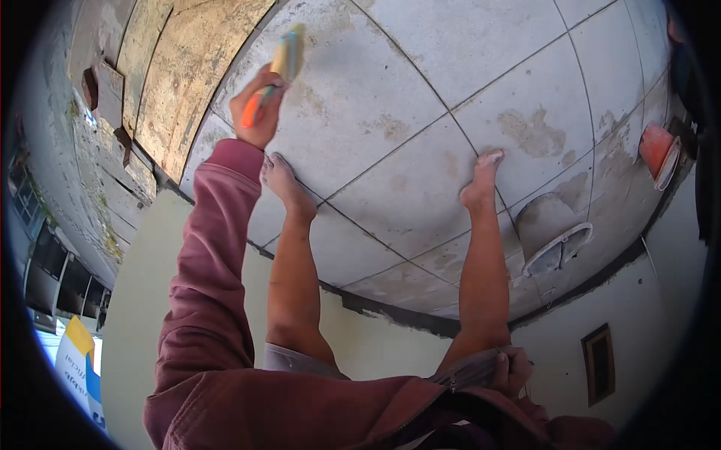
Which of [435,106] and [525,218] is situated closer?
[435,106]

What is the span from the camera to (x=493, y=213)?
1.593 feet

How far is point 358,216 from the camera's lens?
66.9 centimetres

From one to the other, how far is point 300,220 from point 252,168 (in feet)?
0.940

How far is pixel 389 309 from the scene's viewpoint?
3.817 ft

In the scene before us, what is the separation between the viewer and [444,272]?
0.883 meters

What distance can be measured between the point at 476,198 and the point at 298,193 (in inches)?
17.57

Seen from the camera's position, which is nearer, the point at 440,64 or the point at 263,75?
the point at 263,75

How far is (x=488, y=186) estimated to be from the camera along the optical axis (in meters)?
0.487

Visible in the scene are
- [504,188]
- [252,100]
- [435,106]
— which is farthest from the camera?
[504,188]

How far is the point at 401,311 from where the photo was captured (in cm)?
121.3

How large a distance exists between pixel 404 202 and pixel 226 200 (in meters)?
0.485

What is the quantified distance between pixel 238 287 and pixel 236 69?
43.3cm

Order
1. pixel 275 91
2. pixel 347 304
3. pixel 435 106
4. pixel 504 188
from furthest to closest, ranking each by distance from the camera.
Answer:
pixel 347 304 → pixel 504 188 → pixel 435 106 → pixel 275 91

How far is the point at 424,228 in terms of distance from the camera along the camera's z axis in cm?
70.1

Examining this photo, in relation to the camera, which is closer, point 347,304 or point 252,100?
point 252,100

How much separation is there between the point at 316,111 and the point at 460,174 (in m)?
0.383

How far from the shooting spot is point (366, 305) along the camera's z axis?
1054 millimetres

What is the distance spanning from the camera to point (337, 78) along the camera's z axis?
0.423 metres

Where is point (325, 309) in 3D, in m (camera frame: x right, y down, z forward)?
(-0.140, 0.479, 0.821)

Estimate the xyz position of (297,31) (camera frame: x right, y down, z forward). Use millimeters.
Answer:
(-98, -244, 284)

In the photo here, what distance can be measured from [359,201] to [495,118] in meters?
0.416

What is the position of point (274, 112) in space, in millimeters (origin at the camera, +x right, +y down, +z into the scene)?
(-113, -101, 276)
